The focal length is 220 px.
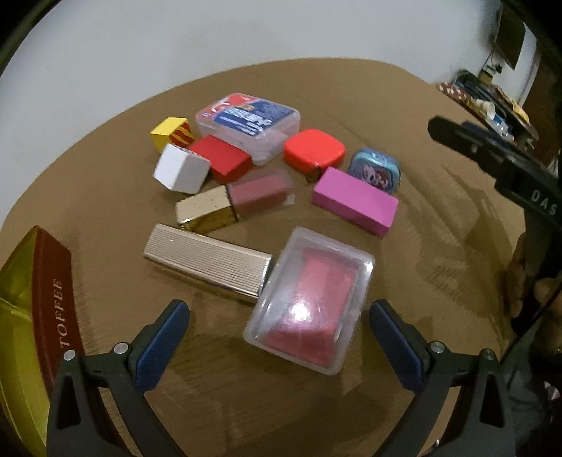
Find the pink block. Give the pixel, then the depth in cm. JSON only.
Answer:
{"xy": [355, 200], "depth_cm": 13.8}

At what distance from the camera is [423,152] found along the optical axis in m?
0.192

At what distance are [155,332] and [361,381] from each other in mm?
107

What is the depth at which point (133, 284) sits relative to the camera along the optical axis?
0.392ft

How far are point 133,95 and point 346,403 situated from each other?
516 millimetres

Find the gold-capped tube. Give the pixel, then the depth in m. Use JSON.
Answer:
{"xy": [235, 204], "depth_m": 0.134}

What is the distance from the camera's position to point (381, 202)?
0.454ft

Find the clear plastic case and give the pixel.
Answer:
(311, 301)

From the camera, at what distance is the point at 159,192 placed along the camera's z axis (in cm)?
15.6

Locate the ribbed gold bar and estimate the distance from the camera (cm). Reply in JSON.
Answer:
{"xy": [207, 262], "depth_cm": 11.7}

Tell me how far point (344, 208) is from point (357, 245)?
26 millimetres

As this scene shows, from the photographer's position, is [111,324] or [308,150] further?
[308,150]

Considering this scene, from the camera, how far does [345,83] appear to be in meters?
0.272

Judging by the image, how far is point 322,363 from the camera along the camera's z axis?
9.0 centimetres

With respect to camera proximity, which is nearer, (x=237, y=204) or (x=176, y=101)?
(x=237, y=204)

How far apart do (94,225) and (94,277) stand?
5.2 centimetres

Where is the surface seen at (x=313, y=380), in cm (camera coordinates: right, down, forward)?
(1.8, 7.5, 9.7)

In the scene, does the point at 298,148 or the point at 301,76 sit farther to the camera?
the point at 301,76

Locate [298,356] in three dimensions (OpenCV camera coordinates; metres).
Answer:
(0.009, 0.056, 0.092)

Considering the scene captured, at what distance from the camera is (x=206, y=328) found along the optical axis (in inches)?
4.31

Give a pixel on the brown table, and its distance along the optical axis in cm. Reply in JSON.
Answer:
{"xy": [439, 246], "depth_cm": 13.6}

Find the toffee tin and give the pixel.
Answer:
(53, 299)

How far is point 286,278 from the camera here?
0.358ft
